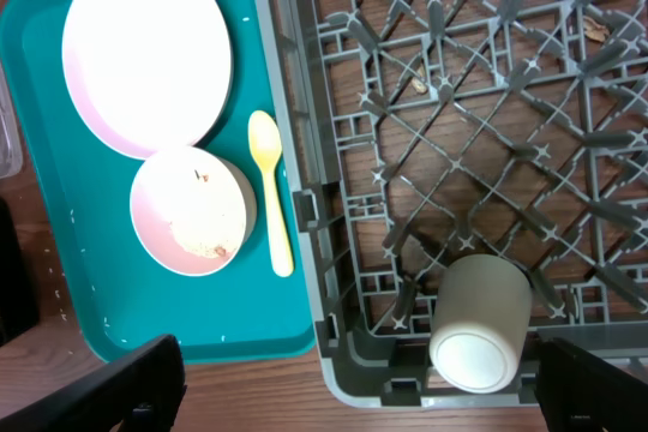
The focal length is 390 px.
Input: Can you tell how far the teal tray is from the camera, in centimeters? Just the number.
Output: 41.5
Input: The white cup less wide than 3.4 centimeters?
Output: nope
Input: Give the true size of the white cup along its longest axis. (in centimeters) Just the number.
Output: 10.4
